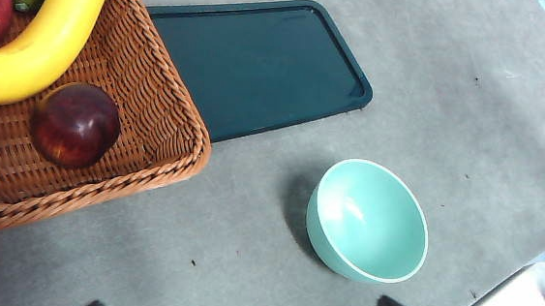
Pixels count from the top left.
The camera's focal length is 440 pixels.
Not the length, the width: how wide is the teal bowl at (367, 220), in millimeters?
I'd say 118 millimeters.
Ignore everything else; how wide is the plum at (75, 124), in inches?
Around 2.6 inches, I'd say.
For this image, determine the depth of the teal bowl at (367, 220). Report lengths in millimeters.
The depth is 457 millimeters.
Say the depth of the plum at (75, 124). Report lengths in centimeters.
I'd estimate 31.2 centimeters.
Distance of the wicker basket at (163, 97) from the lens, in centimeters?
The camera is 37.2 centimeters from the wicker basket at (163, 97).
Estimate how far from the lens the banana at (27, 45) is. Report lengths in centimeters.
The depth is 33.6 centimeters.
